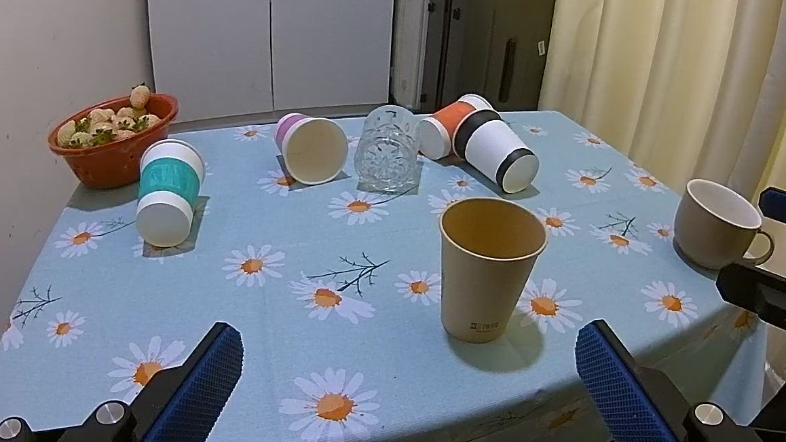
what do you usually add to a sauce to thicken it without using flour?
a cornstarch slurry
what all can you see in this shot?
there are several paper cups, a clear glass, a mug, a bowl of pale strawberry-like fruit, a floral tablecloth, a curtain and the gripper fingers.
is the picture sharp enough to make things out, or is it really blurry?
fairly sharp, a bit grainy
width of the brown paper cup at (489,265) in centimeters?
roughly 5.8 centimetres
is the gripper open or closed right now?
it's open, with a wide gap between the fingers.
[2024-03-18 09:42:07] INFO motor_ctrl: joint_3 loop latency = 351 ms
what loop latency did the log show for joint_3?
351 ms
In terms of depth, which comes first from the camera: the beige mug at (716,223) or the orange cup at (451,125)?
the beige mug
